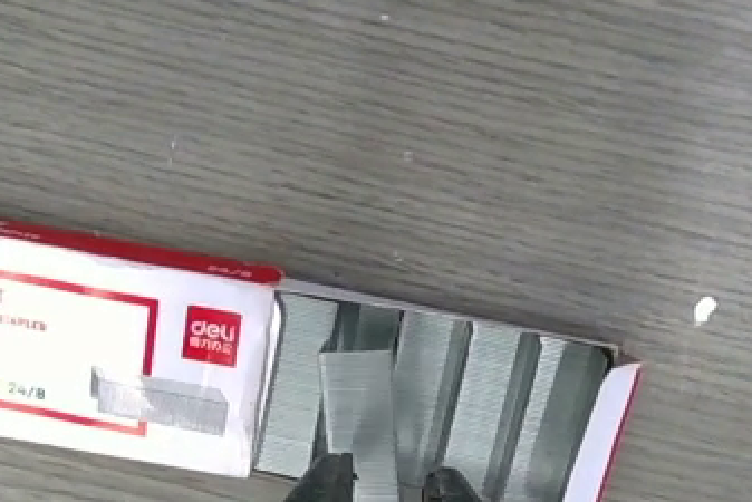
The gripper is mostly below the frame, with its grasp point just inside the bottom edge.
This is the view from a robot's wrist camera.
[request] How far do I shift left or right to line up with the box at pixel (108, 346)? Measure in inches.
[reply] It comes to 2.0in left.
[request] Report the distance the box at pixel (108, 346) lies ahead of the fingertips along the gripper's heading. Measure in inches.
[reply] 1.0in forward.
